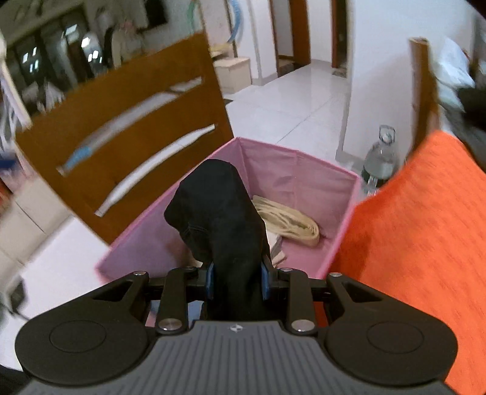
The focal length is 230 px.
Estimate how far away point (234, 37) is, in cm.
223.7
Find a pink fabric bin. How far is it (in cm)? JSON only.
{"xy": [294, 179], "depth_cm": 44.6}
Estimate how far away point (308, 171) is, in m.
0.41
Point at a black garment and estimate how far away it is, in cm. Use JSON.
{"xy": [211, 210], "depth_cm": 12.8}
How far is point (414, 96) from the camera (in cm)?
43.1
